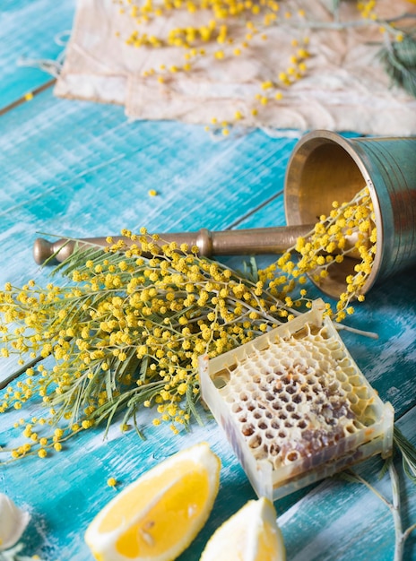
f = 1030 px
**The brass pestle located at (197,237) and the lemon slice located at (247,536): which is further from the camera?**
My answer is the brass pestle.

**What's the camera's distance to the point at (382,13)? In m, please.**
Close to 0.690 metres.

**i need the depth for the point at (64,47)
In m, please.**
0.714 metres, roughly.

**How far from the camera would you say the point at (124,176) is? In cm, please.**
It's about 63.1 centimetres away.

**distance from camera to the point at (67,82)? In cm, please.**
The camera is 67.9 centimetres from the point at (67,82).

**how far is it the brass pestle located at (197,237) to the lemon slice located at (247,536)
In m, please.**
Just about 0.184 metres.

